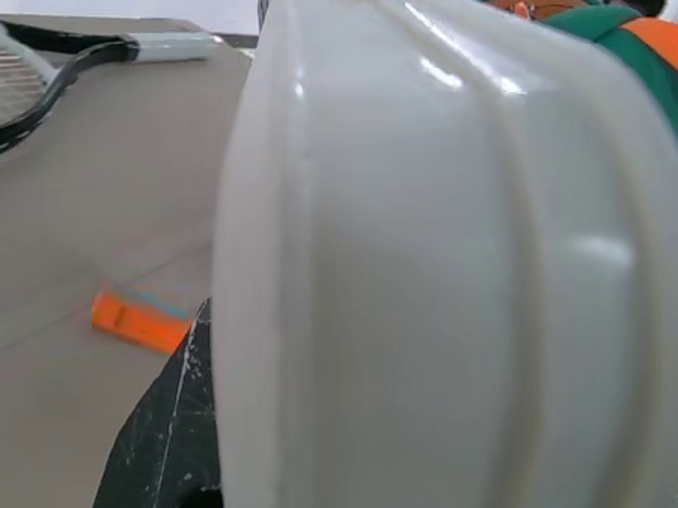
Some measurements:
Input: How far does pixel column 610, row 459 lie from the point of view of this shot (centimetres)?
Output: 7 cm
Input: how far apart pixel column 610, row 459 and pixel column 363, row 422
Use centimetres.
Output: 3 cm
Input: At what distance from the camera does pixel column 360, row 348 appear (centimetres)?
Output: 7 cm
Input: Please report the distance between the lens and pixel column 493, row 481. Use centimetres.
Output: 7 cm
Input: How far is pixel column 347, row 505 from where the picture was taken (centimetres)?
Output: 6 cm
